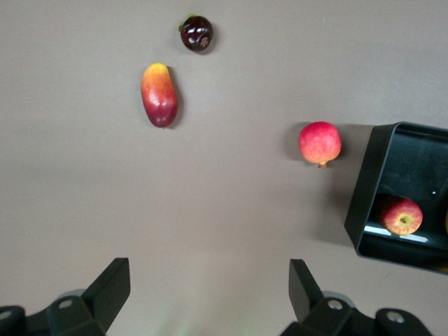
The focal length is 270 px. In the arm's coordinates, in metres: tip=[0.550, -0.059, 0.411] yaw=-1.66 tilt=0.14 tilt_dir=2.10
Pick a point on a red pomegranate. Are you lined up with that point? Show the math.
Red pomegranate: pixel (320, 143)
Spot straight below the gripper: (243, 167)
Offset right in the picture ≈ 0.140 m
Offset up in the picture ≈ 0.055 m
Picture right, in the arm's axes = (cos(yaw), sin(yaw)) = (cos(-1.66), sin(-1.66)) = (-0.089, -0.996)
Picture up, in the arm's axes = (-sin(yaw), cos(yaw)) = (0.996, -0.089)
Move = offset right · picture right + offset up · picture up = 0.140 · (-0.089, -0.996) + 0.055 · (0.996, -0.089) = (0.042, -0.144) m
Target = tip + move = (0.550, -0.059) + (0.042, -0.144) = (0.592, -0.203) m
Length of the move = √(0.042² + (-0.144)²) = 0.150 m
Lined up (within 0.02 m)? 0.150 ≥ 0.02, so no
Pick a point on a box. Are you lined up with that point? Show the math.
Box: pixel (369, 183)
Spot straight below the gripper: (243, 167)
Offset right in the picture ≈ 0.230 m
Offset up in the picture ≈ -0.020 m
Picture right, in the arm's axes = (cos(yaw), sin(yaw)) = (cos(-1.66), sin(-1.66)) = (-0.089, -0.996)
Picture up, in the arm's axes = (-sin(yaw), cos(yaw)) = (0.996, -0.089)
Move = offset right · picture right + offset up · picture up = 0.230 · (-0.089, -0.996) + (-0.020) · (0.996, -0.089) = (-0.040, -0.227) m
Target = tip + move = (0.550, -0.059) + (-0.040, -0.227) = (0.510, -0.286) m
Length of the move = √((-0.040)² + (-0.227)²) = 0.230 m
Lined up (within 0.02 m)? 0.230 ≥ 0.02, so no
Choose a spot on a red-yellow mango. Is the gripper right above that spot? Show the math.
Red-yellow mango: pixel (159, 93)
Spot straight below the gripper: (243, 167)
Offset right in the picture ≈ -0.152 m
Offset up in the picture ≈ 0.148 m
Picture right, in the arm's axes = (cos(yaw), sin(yaw)) = (cos(-1.66), sin(-1.66)) = (-0.089, -0.996)
Picture up, in the arm's axes = (-sin(yaw), cos(yaw)) = (0.996, -0.089)
Move = offset right · picture right + offset up · picture up = -0.152 · (-0.089, -0.996) + 0.148 · (0.996, -0.089) = (0.161, 0.138) m
Target = tip + move = (0.550, -0.059) + (0.161, 0.138) = (0.711, 0.079) m
Length of the move = √(0.161² + 0.138²) = 0.212 m
Lined up (within 0.02 m)? 0.212 ≥ 0.02, so no
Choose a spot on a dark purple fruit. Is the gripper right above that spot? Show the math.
Dark purple fruit: pixel (196, 33)
Spot straight below the gripper: (243, 167)
Offset right in the picture ≈ -0.078 m
Offset up in the picture ≈ 0.252 m
Picture right, in the arm's axes = (cos(yaw), sin(yaw)) = (cos(-1.66), sin(-1.66)) = (-0.089, -0.996)
Picture up, in the arm's axes = (-sin(yaw), cos(yaw)) = (0.996, -0.089)
Move = offset right · picture right + offset up · picture up = -0.078 · (-0.089, -0.996) + 0.252 · (0.996, -0.089) = (0.258, 0.055) m
Target = tip + move = (0.550, -0.059) + (0.258, 0.055) = (0.808, -0.004) m
Length of the move = √(0.258² + 0.055²) = 0.264 m
Lined up (within 0.02 m)? 0.264 ≥ 0.02, so no
